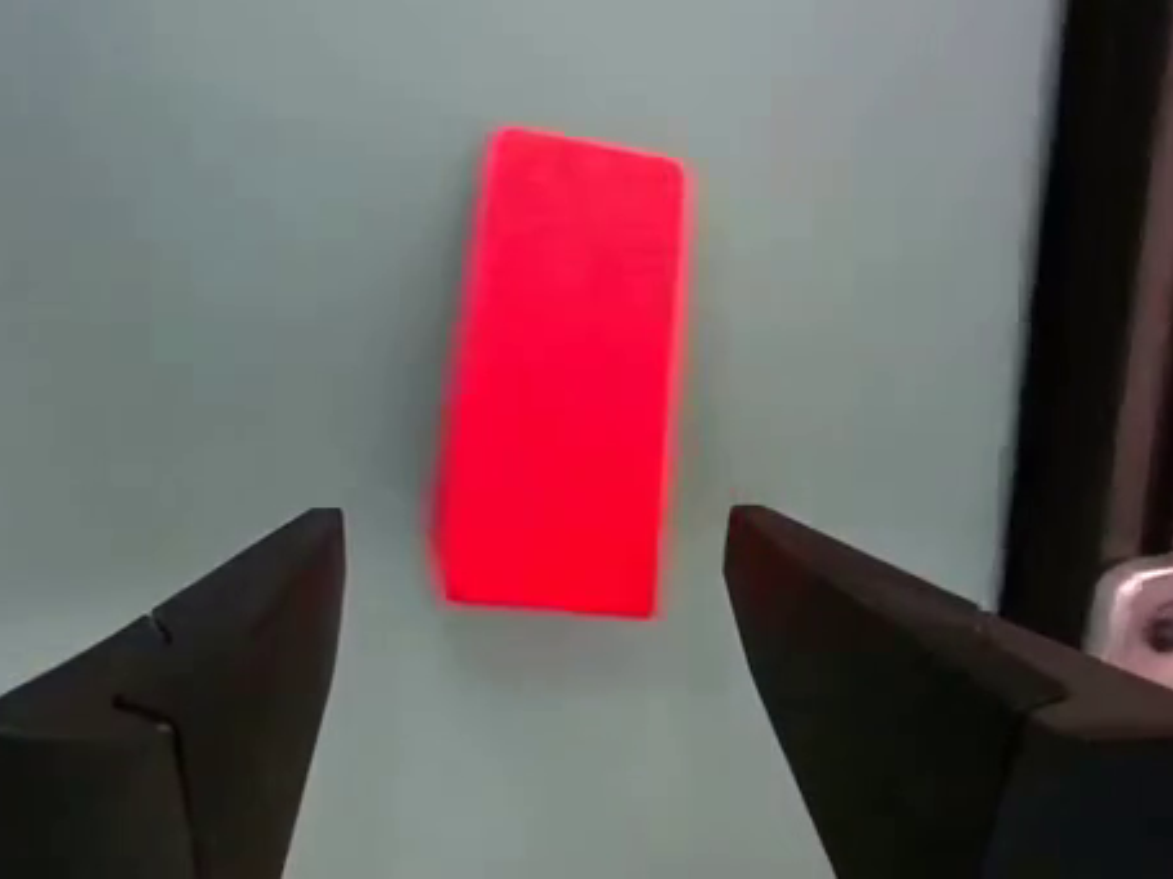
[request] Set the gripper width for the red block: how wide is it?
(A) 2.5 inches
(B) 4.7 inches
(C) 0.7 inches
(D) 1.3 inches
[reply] (D) 1.3 inches
